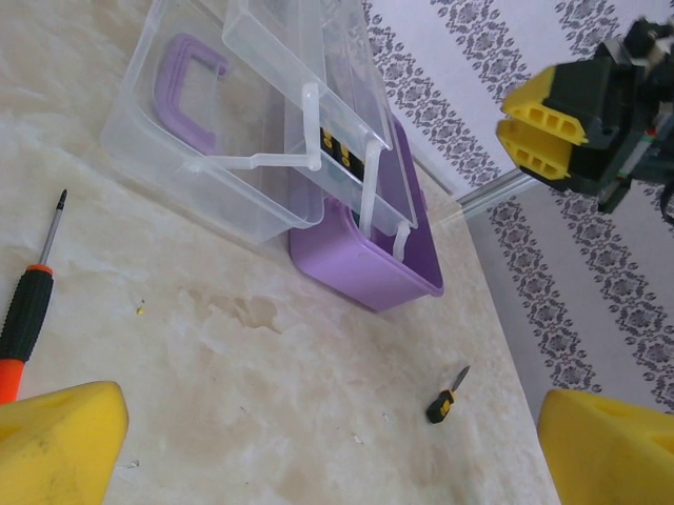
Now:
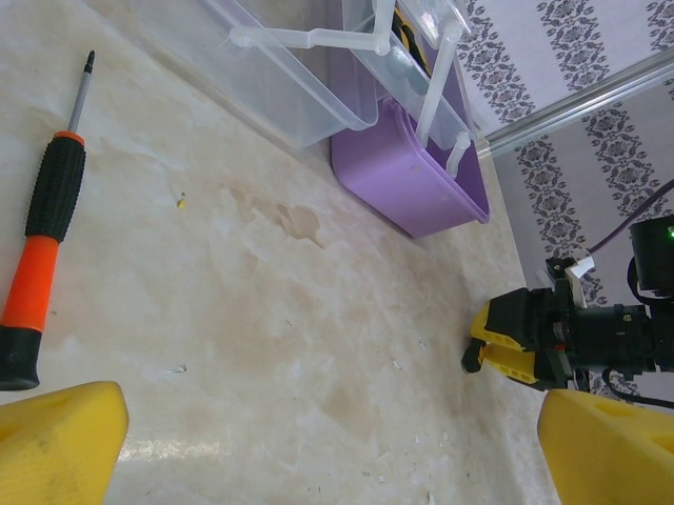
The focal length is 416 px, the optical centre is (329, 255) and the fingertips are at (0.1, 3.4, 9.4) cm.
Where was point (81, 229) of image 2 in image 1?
[47, 346]
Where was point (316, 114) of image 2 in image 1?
[267, 216]
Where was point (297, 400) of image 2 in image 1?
[250, 484]
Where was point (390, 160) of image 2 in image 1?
[339, 249]
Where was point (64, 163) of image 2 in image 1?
[33, 293]
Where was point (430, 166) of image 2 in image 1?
[375, 254]
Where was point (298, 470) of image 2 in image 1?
out of view
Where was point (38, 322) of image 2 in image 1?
out of view
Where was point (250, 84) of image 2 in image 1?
[206, 197]
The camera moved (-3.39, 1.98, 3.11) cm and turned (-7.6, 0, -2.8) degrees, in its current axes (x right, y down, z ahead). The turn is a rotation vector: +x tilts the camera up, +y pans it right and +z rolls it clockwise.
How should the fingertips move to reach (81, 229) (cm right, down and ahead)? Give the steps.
In image 1: (47, 346)
Lens distortion: small
Corrected for the turn = (47, 346) rotated by (7.6, 0, 2.8) degrees = (49, 276)
Disparity in y = 276 − 229 = 47 px
Pixels from centre = 276 − 255 = 21 px
Depth = (focal length × move down − pixels from centre × move ahead) ÷ disparity = (416 × 1.98 − 21 × 3.11) ÷ 47 = (823.68 − 65.31) ÷ 47 = 758.37 ÷ 47 = 16.1 cm
Right of the camera ≈ -9.8 cm
Down from the camera ≈ -1.1 cm
Offset = (right, down, depth) − fingertips = (-9.8, -1.1, 16.1) − (0.1, 3.4, 9.4) = (-9.9, -4.5, 6.7) cm
Is that point where the fingertips would close? no
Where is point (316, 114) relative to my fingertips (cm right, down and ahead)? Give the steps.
In image 1: (267, 216)
Lens distortion: small
Corrected for the turn = (267, 216) rotated by (7.6, 0, 2.8) degrees = (269, 156)
Disparity in x = 269 − 316 = -47 px
Pixels from centre = 269 − 329 = -60 px
Depth = (focal length × move right − pixels from centre × move ahead) ÷ disparity = (416 × (-3.39) − (-60) × 3.11) ÷ (-47) = (-1410.24 − (-186.6)) ÷ (-47) = -1223.64 ÷ (-47) = 26.0 cm
Right of the camera = (x − centre x) × depth ÷ focal length = (316 − 329) × 26.0 ÷ 416 = -0.8 cm
Down from the camera = (y − centre y) × depth ÷ focal length = (114 − 255) × 26.0 ÷ 416 = -8.8 cm
Offset = (right, down, depth) − fingertips = (-0.8, -8.8, 26.0) − (0.1, 3.4, 9.4) = (-0.9, -12.2, 16.6) cm
Is that point where the fingertips would close? no
